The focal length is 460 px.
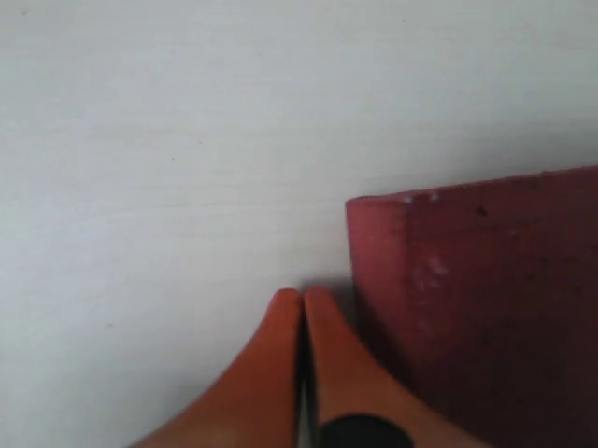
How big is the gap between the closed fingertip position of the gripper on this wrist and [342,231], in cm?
3.0

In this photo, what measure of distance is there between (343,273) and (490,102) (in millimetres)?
68

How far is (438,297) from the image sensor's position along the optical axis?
8.8 cm

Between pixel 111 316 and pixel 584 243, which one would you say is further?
pixel 111 316

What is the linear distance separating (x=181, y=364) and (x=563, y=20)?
0.504 ft

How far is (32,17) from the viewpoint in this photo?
127 mm

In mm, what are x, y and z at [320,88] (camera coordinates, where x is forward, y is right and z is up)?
(135, 7, 34)

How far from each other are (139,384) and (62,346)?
0.90 inches

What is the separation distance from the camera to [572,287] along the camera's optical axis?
0.294 ft

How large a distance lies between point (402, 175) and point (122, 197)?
8.0 centimetres

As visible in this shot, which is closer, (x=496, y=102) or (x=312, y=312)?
(x=312, y=312)

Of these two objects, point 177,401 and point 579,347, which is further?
point 177,401

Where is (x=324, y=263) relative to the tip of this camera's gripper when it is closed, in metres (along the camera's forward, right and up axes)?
(0.014, 0.006, 0.014)

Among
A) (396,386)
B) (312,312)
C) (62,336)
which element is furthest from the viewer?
(62,336)

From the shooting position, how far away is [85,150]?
127 mm

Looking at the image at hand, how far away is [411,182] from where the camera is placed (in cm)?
13.7

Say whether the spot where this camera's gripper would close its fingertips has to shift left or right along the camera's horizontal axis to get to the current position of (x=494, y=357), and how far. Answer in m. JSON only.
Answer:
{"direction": "right", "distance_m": 0.036}

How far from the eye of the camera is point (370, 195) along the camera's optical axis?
5.33 inches

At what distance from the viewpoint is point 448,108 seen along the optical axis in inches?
5.46

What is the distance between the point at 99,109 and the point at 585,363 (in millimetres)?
130

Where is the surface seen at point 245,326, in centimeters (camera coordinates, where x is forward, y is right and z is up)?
(13.0, -1.5, -3.5)

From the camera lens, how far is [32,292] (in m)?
0.124

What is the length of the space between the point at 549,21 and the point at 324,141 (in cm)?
8.0

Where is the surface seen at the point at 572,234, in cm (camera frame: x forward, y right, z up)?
(9.0, 5.3, -0.6)

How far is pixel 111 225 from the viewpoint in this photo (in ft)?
0.417

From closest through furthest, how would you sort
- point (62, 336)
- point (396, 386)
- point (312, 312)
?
point (396, 386) < point (312, 312) < point (62, 336)

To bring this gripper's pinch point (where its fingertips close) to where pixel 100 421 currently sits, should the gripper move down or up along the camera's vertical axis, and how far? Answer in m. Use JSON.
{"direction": "down", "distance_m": 0.027}
